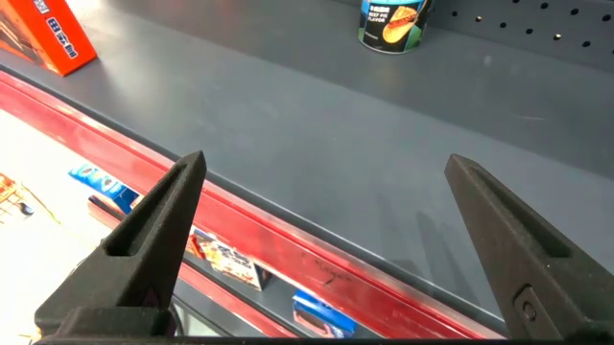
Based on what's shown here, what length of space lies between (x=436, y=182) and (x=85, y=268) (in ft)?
0.666

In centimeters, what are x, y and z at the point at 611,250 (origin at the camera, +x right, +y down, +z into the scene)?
(19.1, 4.9, 19.4)

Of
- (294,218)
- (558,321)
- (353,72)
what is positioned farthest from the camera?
(353,72)

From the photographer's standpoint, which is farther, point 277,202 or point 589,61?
point 589,61

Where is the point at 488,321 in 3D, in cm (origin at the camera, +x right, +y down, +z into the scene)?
(10.0, 8.2, 17.0)

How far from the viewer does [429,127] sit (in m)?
0.246

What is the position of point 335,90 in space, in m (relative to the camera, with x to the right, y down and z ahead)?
(0.025, -0.070, 0.268)

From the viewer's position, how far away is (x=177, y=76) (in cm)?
26.8

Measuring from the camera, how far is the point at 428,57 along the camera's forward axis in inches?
12.44

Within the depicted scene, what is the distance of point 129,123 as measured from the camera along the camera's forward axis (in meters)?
0.233

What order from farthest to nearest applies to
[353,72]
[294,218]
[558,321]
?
[353,72] → [294,218] → [558,321]

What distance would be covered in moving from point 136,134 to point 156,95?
0.041 m

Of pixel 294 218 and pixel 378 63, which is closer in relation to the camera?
pixel 294 218

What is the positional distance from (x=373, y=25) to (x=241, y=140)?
182 mm

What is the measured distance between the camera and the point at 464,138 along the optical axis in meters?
0.241

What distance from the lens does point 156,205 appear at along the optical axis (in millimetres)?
91

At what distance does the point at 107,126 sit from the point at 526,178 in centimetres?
31.3

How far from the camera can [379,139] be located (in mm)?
235

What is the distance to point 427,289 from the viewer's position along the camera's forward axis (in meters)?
0.178

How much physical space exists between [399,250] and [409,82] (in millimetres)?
164

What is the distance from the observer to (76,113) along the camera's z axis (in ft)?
0.790

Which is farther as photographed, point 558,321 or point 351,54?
point 351,54

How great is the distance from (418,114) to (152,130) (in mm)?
208
